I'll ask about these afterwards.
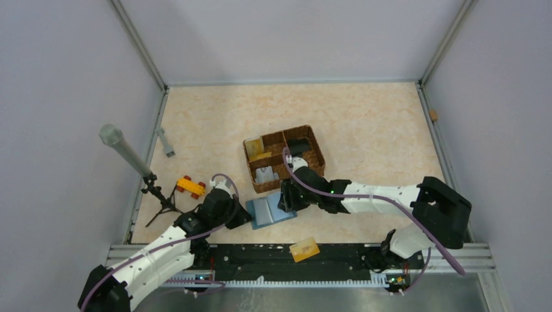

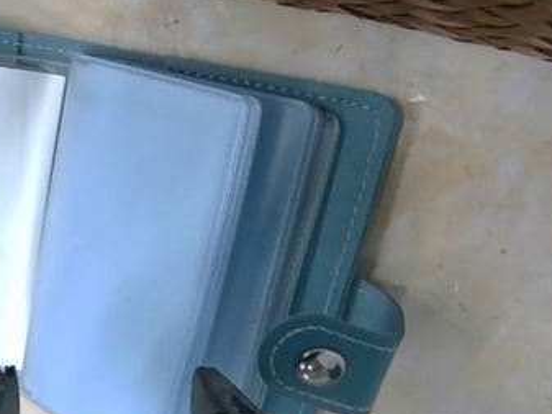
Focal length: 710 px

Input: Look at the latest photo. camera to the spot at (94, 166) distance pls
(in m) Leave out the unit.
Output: 0.176
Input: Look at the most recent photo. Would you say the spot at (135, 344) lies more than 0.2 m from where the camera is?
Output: No.
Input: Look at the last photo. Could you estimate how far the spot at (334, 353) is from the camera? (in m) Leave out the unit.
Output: 0.151
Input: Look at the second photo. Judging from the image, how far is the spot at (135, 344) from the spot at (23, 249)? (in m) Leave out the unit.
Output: 0.044
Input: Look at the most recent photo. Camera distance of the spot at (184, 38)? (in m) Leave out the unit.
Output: 0.185
